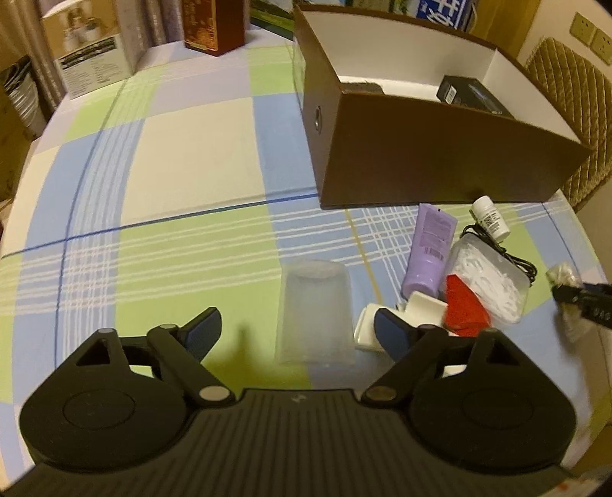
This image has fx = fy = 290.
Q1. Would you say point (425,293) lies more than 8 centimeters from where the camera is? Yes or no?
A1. yes

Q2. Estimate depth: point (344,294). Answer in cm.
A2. around 21.9 centimeters

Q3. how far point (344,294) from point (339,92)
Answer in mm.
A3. around 147 millimeters

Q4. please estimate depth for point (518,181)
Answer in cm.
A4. around 24.1 centimeters

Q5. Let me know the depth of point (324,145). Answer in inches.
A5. around 8.3 inches

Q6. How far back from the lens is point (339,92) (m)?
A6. around 0.155 meters

